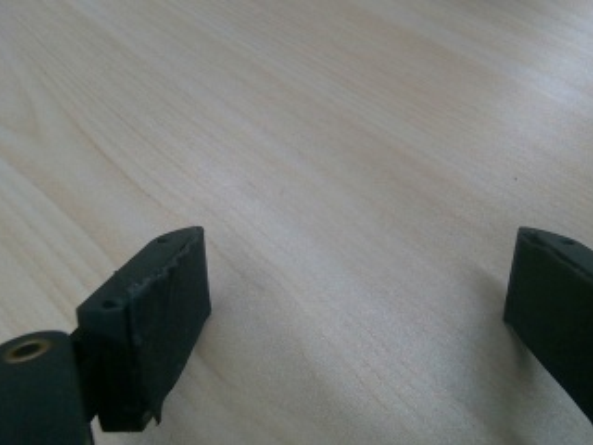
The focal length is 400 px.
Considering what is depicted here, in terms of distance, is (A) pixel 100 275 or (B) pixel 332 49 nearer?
(A) pixel 100 275

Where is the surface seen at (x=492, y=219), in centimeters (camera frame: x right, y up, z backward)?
(5.9, 0.1, -11.7)

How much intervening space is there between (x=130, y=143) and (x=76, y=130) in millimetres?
21

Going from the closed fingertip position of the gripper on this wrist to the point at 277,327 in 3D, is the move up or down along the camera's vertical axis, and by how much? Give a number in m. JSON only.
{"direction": "down", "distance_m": 0.021}

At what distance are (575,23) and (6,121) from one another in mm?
222

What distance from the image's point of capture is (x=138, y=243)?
12.0 cm

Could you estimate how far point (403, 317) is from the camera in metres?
0.105

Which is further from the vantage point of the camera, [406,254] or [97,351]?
[406,254]

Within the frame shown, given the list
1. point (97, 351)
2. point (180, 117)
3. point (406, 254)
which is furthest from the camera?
point (180, 117)

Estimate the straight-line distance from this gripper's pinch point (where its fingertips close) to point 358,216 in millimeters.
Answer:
13

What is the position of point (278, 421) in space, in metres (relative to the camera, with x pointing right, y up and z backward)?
(-0.004, -0.047, -0.095)

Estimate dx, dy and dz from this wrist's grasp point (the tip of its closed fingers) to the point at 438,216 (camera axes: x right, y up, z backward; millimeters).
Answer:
(27, 8, -7)

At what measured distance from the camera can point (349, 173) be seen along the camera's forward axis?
0.419ft

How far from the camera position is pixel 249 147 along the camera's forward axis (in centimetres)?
13.5

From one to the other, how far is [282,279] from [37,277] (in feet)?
0.227

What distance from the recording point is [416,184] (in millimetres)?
124

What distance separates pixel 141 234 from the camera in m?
0.122

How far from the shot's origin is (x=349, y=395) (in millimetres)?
97

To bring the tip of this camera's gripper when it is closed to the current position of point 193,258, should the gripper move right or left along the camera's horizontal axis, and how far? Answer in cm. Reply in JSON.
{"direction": "left", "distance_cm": 3.7}

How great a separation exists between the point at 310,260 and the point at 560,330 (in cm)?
6.3

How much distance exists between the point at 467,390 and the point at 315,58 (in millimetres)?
125

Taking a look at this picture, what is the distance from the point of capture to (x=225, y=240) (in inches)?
4.71

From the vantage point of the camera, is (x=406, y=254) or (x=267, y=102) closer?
(x=406, y=254)

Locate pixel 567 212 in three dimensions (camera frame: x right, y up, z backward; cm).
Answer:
(8.3, 0.3, -11.7)

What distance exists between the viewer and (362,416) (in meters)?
0.095

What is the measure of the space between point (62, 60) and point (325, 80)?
104mm

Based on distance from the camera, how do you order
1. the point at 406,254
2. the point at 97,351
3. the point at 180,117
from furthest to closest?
the point at 180,117
the point at 406,254
the point at 97,351
